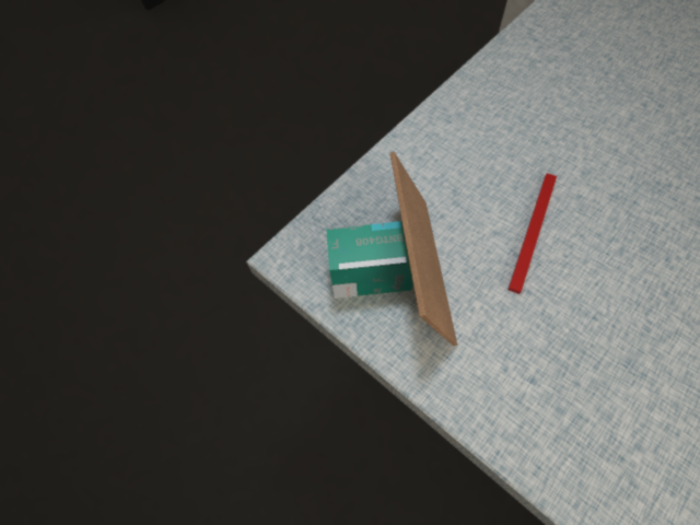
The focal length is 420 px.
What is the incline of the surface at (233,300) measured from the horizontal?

0°

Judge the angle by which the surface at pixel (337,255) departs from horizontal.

0°

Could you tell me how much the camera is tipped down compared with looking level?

61°

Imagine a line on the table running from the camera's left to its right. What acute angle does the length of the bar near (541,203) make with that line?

65°

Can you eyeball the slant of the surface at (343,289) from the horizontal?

90°

